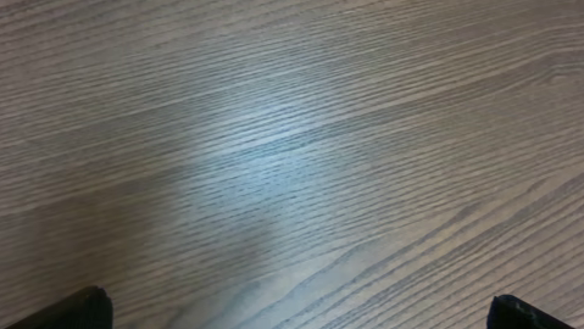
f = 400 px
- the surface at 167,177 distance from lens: 11 in
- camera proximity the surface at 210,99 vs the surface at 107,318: the surface at 107,318
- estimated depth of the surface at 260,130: 11 in
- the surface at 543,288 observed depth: 13 in
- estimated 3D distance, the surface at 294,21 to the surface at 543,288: 12 in
